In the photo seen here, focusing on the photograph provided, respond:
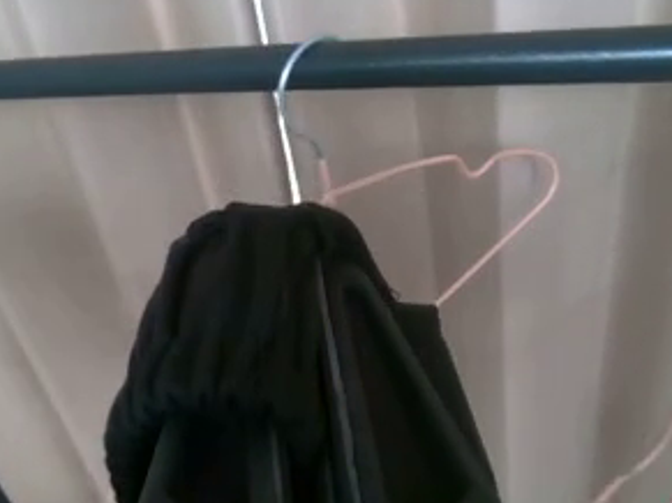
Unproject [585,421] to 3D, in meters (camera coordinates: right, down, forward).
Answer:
(0.277, 0.192, 0.878)

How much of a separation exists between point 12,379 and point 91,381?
6.62 inches

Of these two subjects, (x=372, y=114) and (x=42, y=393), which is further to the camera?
(x=42, y=393)

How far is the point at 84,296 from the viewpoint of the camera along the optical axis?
0.881 m

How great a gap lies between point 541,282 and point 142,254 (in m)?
0.407

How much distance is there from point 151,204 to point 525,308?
382 mm

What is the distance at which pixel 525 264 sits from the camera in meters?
0.713

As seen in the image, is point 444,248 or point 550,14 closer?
point 550,14

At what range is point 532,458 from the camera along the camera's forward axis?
0.897 metres

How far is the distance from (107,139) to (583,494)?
2.372 ft

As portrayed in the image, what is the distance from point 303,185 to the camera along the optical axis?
704 millimetres

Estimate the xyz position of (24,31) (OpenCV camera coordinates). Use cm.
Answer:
(-28.1, -20.0, 66.3)

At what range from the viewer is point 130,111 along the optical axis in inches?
27.41

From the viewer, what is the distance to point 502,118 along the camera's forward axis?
24.37 inches

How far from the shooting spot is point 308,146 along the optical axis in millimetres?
672

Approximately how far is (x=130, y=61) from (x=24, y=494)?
42.68 inches

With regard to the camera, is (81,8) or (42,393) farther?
(42,393)

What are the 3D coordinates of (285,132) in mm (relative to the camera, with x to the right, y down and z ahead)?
(-44, -98, 637)

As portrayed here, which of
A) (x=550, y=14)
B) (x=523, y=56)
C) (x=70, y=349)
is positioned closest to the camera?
(x=523, y=56)

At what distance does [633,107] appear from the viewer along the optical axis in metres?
0.600

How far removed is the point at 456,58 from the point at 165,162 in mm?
437

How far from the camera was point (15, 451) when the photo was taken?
117.2cm

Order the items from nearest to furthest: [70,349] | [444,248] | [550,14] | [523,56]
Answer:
[523,56] < [550,14] < [444,248] < [70,349]
